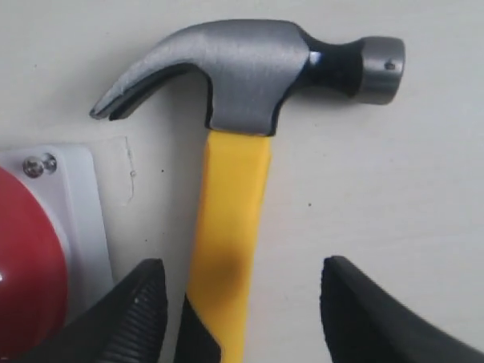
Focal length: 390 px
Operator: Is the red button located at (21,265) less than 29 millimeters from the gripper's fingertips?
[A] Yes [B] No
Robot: B
